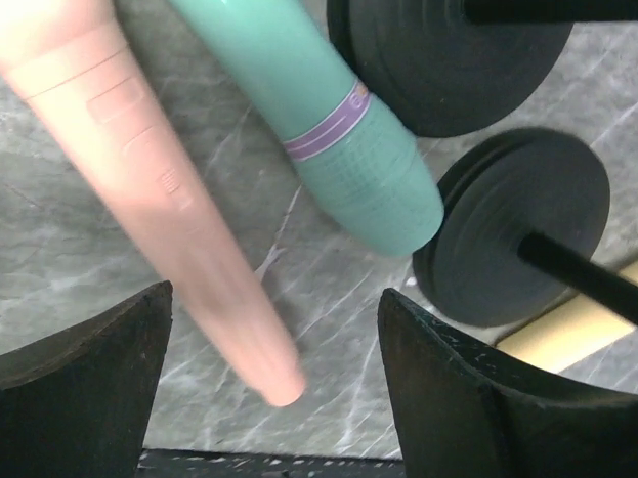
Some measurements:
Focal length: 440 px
In terms of distance to the camera, between the spot at pixel (207,259) and the spot at pixel (163,416) the larger belongs to the spot at pixel (163,416).
Measured from the camera, the spot at pixel (374,179) is 160mm away.
The picture puts the spot at pixel (77,54) at a depth of 115mm.
Between the spot at pixel (213,187) and the spot at pixel (609,420), the one that lies farther from the camera is the spot at pixel (213,187).
